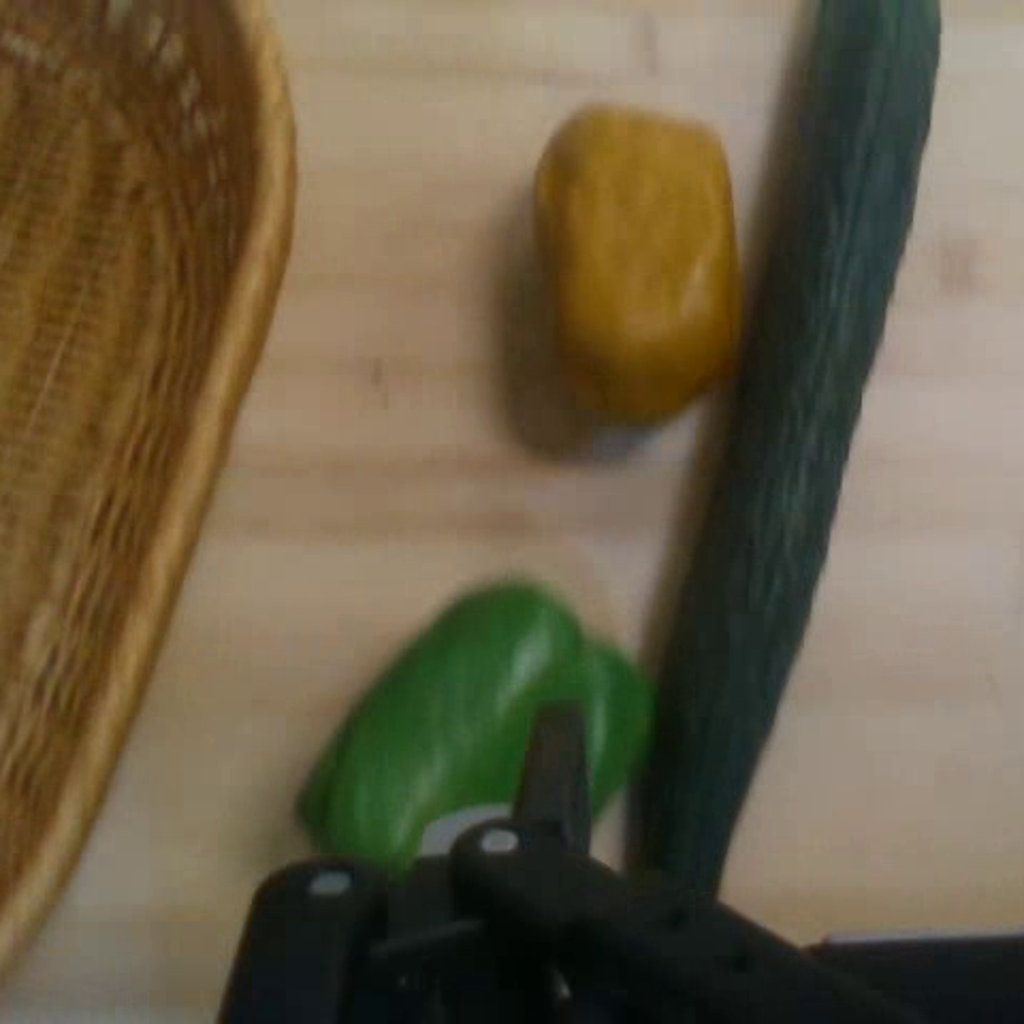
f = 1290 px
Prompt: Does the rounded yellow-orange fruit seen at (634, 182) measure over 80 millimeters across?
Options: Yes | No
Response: No

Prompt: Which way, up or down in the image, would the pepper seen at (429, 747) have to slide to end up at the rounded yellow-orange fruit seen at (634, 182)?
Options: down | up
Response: up

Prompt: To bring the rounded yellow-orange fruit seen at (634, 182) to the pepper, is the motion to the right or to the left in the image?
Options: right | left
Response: left

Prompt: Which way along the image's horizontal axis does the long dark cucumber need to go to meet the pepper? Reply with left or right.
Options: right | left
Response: left

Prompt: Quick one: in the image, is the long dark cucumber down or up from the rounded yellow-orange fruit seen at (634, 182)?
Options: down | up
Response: down

